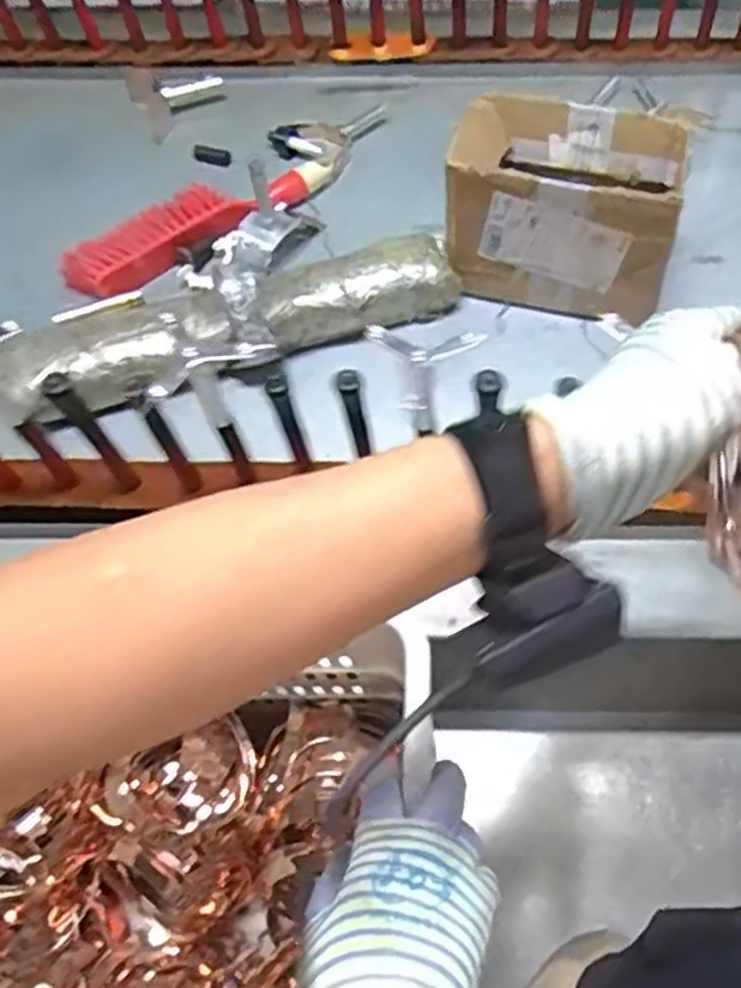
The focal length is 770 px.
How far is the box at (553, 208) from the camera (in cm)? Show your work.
Edge pixels: (444, 188), (678, 225)
Actual span ≈ 22.9 cm
Span in pixels = √((678 - 444)² + (225 - 188)²) = 237 px
Depth = focal length · actual span / span in pixels = 770 · 22.9 / 237 = 74.4 cm
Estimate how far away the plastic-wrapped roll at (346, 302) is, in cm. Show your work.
Edge pixels: (262, 317), (453, 270)
Actual span ≈ 19.2 cm
Span in pixels = √((453 - 262)² + (317 - 270)²) = 197 px
Depth = focal length · actual span / span in pixels = 770 · 19.2 / 197 = 75.0 cm
